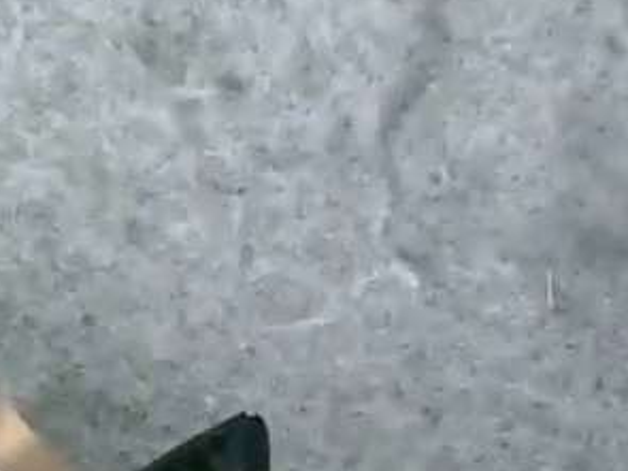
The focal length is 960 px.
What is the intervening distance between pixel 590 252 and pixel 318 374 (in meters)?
0.065

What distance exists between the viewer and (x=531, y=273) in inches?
7.87

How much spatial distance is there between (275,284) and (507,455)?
68mm

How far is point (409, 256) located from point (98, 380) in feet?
0.259

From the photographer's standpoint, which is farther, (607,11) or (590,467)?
(590,467)

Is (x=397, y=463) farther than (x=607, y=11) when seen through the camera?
Yes

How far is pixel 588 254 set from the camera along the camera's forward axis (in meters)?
0.197

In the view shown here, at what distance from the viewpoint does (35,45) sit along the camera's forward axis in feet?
0.617

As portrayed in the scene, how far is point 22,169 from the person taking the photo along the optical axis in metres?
0.200

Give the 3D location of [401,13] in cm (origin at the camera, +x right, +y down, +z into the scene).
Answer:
(1.6, -4.0, 17.9)

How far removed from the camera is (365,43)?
0.182 metres

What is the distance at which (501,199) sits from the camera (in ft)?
0.633

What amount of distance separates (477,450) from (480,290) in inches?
1.68

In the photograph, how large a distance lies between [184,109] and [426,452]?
0.097 m

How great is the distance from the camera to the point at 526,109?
18.5 cm

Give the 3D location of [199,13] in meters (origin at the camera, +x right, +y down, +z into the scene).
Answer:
(-0.021, -0.041, 0.182)

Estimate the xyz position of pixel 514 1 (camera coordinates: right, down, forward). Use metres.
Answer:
(0.036, -0.042, 0.176)

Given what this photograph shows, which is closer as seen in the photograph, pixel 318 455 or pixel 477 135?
pixel 477 135

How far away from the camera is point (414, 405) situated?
218mm

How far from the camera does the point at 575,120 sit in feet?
0.605

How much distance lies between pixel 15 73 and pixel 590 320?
12.7 centimetres
